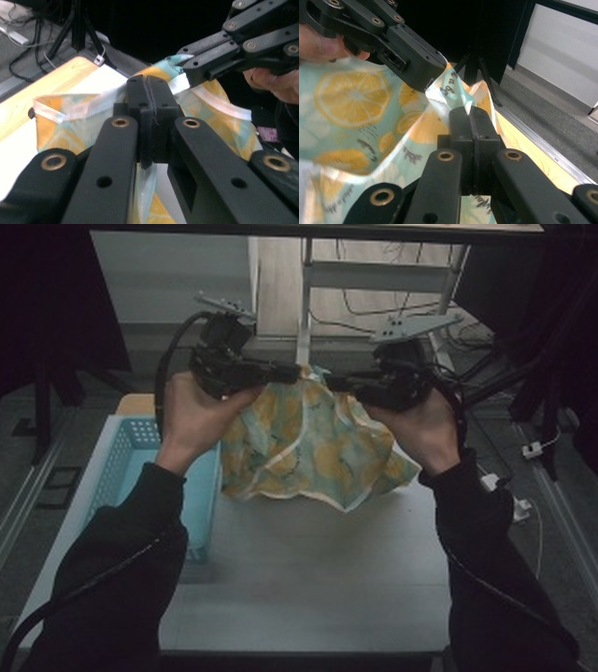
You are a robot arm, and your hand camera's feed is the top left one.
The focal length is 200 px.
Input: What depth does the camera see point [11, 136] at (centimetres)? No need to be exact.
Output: 39 cm
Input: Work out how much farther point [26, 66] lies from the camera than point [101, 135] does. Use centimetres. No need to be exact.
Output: 129 cm
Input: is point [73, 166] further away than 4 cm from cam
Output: yes
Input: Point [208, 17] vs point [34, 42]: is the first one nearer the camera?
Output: yes
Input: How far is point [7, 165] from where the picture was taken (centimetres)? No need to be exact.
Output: 36 cm
